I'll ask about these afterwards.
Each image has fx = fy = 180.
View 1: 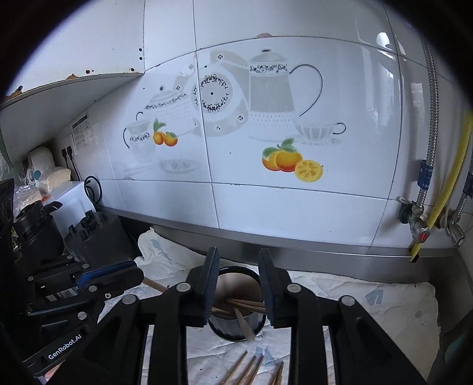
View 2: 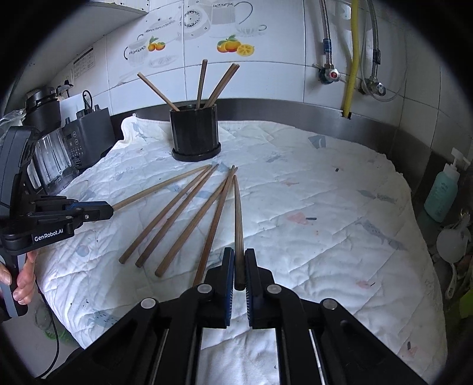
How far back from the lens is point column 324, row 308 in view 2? 6.0 cm.
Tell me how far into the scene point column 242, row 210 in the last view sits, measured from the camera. 23.7 cm.
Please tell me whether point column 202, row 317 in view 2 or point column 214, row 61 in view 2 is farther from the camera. Point column 214, row 61 in view 2.
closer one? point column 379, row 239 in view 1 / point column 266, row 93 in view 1 Point column 266, row 93 in view 1.
